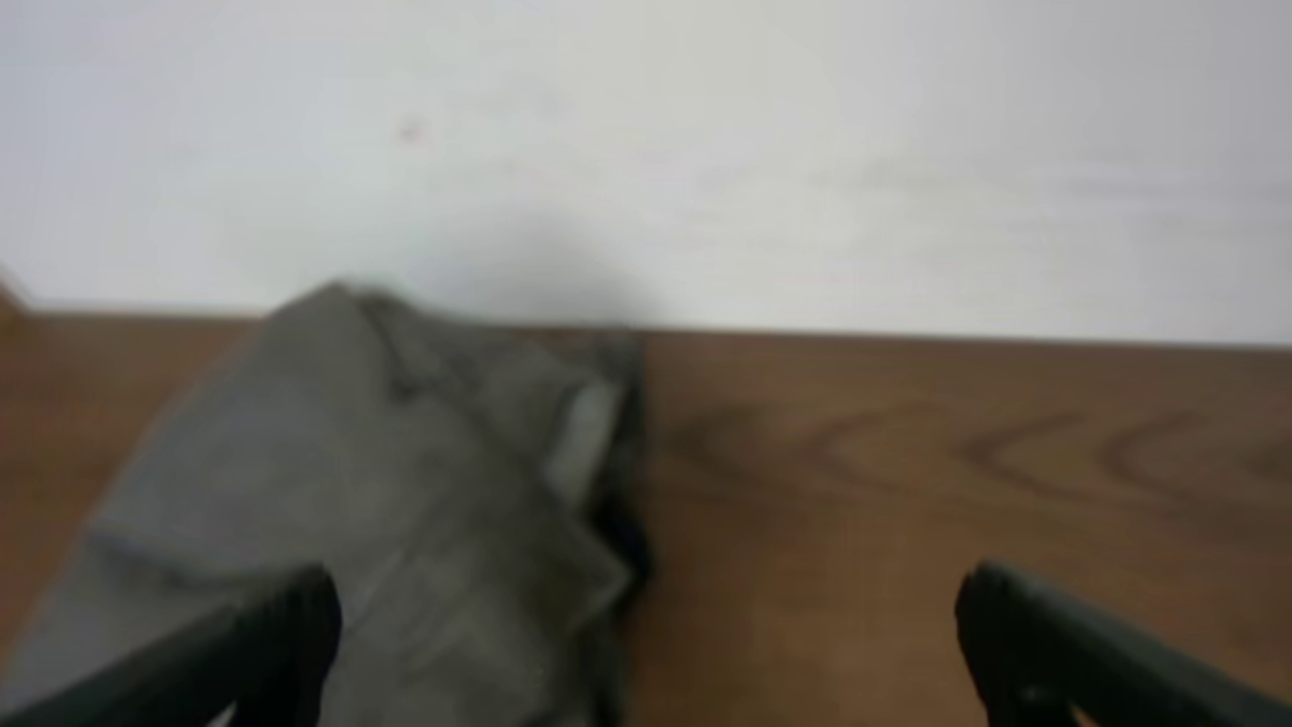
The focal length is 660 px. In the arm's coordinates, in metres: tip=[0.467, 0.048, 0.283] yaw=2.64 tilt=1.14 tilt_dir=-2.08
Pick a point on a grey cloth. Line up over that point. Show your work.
Grey cloth: at (346, 507)
Going straight down, the gripper lands: below the picture
Offset right in the picture: about -0.152 m
Offset up in the picture: about 0.123 m
Picture right, in the arm's axes = (cos(yaw), sin(yaw)) = (cos(2.64), sin(2.64)) = (-0.877, 0.481)
Picture up, in the arm's axes = (-sin(yaw), cos(yaw)) = (-0.481, -0.877)
Move = offset right * picture right + offset up * picture up = -0.152 * (-0.877, 0.481) + 0.123 * (-0.481, -0.877) = (0.074, -0.181) m
Goal = tip + move = (0.467, 0.048) + (0.074, -0.181) = (0.541, -0.133) m
Distance to move = sqrt(0.074^2 + (-0.181)^2) = 0.196 m
Already lined up (within 0.02 m)? 0.196 >= 0.02, so no
